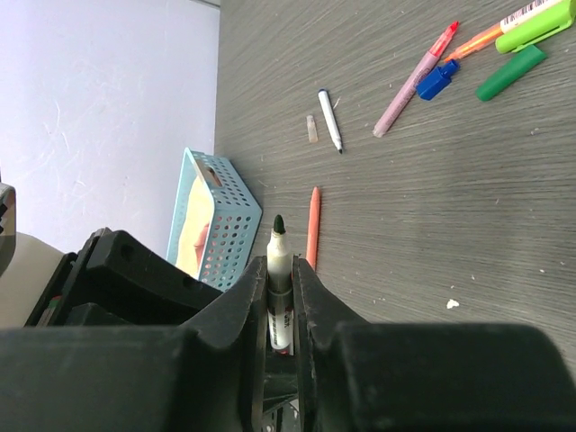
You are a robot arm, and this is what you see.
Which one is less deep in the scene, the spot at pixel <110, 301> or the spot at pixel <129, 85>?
the spot at pixel <110, 301>

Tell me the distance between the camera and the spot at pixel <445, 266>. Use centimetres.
26.9 cm

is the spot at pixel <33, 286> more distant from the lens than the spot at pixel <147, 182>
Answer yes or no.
no

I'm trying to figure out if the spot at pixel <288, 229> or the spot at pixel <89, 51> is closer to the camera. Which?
the spot at pixel <288, 229>

